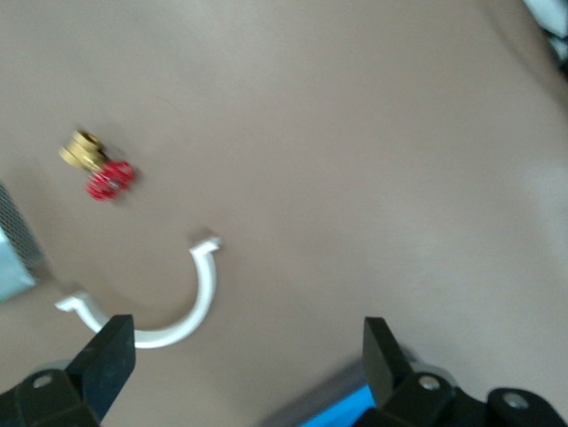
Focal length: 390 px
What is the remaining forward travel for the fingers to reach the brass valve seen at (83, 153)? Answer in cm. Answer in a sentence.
Depth-wise, along the approach, the brass valve seen at (83, 153) lies in front of the fingers by 25.5 cm.
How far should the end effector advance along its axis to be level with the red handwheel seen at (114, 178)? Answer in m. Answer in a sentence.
The gripper's remaining advance to be level with the red handwheel seen at (114, 178) is 0.242 m.
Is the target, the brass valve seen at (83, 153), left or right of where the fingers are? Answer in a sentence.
The side of the gripper that the brass valve seen at (83, 153) is on is the left.
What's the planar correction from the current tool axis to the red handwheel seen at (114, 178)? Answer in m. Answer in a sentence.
The sideways and vertical offset from the gripper's axis to the red handwheel seen at (114, 178) is 0.154 m left and 0.053 m up.
